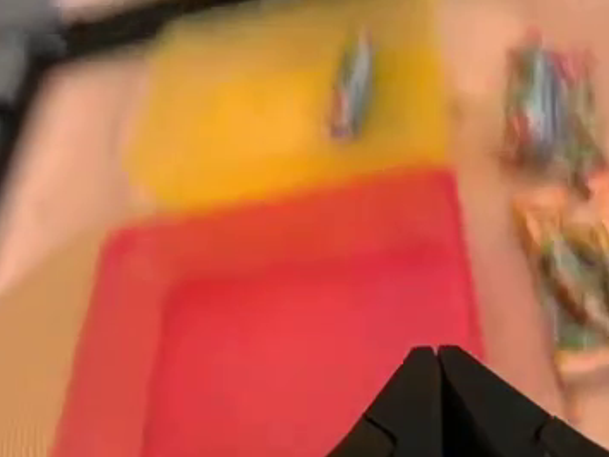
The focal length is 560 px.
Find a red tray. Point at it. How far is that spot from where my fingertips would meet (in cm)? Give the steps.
Where the fingertips would meet: pixel (431, 364), depth ≈ 11.0 cm
Red tray: pixel (266, 303), depth ≈ 41.5 cm
Forward = object depth − fingertip depth = 41.5 − 11.0 = 30.5 cm
Right of the fingertips ≈ -9.5 cm
Down from the fingertips ≈ 0.8 cm
Straight-line distance = √(forward² + right² + down²) = √(30.5² + (-9.5)² + 0.8²) = 32.0 cm
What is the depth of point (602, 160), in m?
0.409
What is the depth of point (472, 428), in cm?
7.6
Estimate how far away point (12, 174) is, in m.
0.572
